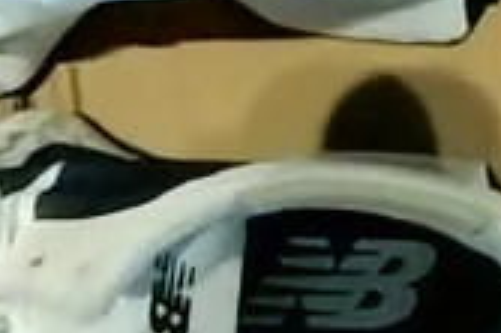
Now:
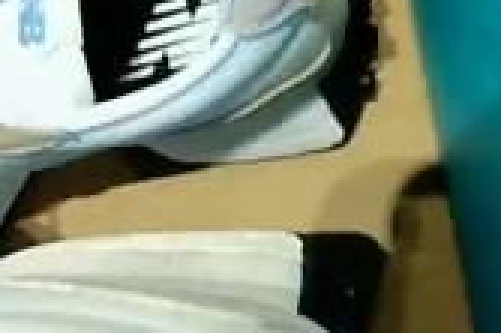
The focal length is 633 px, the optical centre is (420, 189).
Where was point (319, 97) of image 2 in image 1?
out of view
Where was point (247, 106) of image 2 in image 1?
out of view
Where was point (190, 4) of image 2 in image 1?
out of view
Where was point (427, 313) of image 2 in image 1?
out of view
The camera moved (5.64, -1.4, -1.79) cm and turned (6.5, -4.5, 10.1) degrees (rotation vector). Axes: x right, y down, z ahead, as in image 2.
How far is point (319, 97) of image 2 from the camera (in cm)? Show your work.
Match in image 1: out of view, so can't triangulate
Estimated depth ≈ 22.7 cm
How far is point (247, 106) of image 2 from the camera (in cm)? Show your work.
Match in image 1: out of view, so can't triangulate
Estimated depth ≈ 19.3 cm
